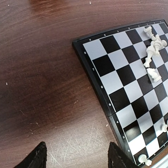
Give the horizontal offset in the image from the fingertips to the board at pixel (119, 75). Answer in inches. Answer: right 3
Distance of the board at pixel (119, 75) from the lens in inches? Answer: 8
